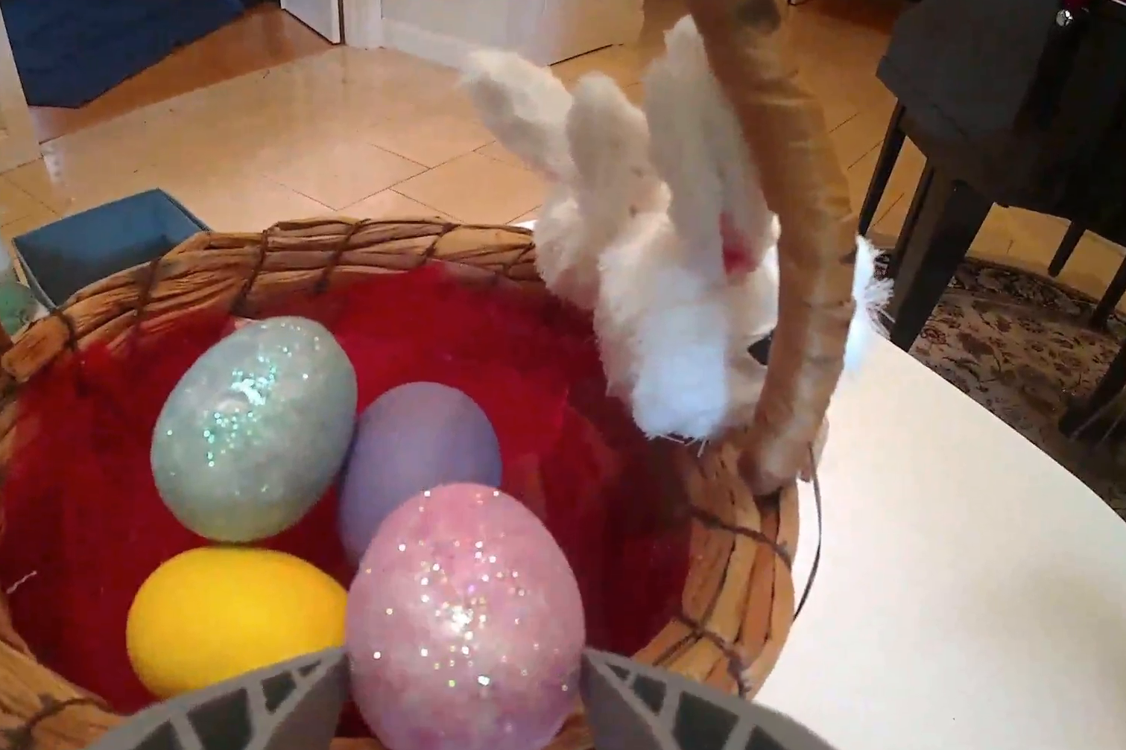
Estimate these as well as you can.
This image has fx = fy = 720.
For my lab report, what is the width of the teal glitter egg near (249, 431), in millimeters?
52 mm
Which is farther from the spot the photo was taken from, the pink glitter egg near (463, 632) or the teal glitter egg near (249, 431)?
the teal glitter egg
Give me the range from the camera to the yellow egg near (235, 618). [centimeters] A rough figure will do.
15 cm
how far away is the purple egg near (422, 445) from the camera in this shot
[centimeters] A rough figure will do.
17 cm
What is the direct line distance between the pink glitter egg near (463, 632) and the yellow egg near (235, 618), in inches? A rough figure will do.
2 in
